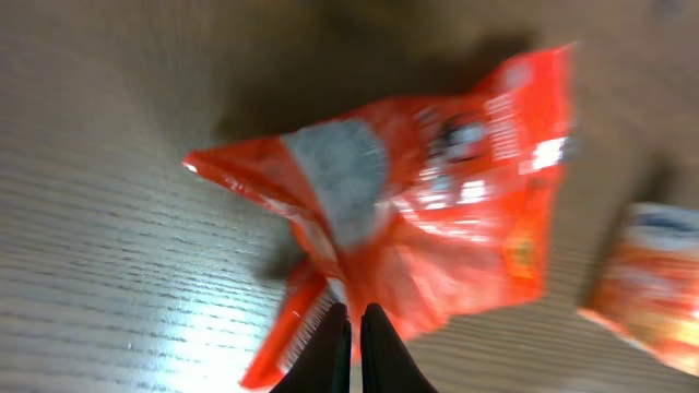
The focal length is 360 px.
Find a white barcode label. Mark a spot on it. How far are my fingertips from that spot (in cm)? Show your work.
Where the fingertips would meet: at (348, 322), depth ≈ 9.5 cm
White barcode label: at (335, 147), depth ≈ 13.2 cm
Forward = object depth - fingertip depth = 13.2 - 9.5 = 3.7 cm
Right of the fingertips ≈ -0.5 cm
Down from the fingertips ≈ -5.2 cm
Total distance = √(forward² + right² + down²) = √(3.7² + (-0.5)² + (-5.2)²) = 6.4 cm
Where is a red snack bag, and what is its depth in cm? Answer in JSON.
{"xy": [644, 301], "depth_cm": 17.6}
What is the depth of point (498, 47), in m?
0.163
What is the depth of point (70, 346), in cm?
13.7
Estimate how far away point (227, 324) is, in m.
0.152
